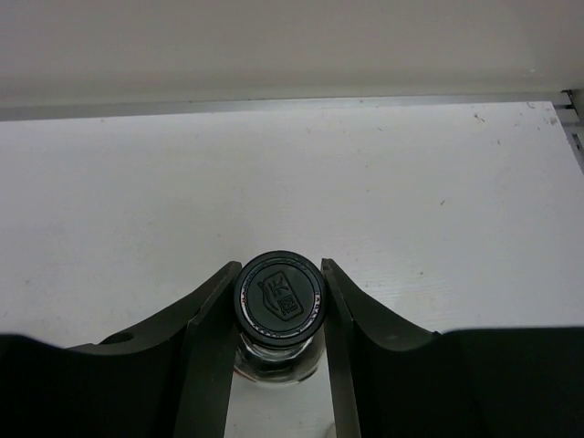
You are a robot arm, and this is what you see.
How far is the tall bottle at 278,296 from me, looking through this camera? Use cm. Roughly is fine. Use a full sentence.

Along the camera's viewing axis, the tall bottle at 278,296 is 11 cm out.

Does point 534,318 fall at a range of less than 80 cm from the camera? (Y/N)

Y

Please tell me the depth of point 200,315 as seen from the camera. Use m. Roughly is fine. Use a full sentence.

Along the camera's viewing axis, point 200,315 is 0.09 m out.

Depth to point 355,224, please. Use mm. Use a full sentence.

The z-distance from the camera to point 355,224 is 399 mm.

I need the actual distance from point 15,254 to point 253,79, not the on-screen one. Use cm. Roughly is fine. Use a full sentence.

A string stretched from point 15,254 to point 253,79 would measure 32 cm.

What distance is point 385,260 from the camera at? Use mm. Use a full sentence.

Point 385,260 has a depth from the camera of 385 mm.

